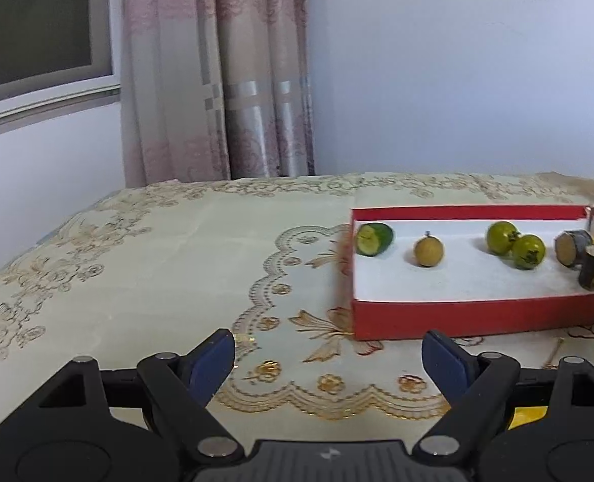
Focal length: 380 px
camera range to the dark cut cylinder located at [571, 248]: 12.0 in
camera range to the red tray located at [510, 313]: 9.4 in
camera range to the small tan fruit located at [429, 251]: 13.4 in
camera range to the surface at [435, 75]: 42.7 in
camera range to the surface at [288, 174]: 46.7 in
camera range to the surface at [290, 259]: 15.6 in
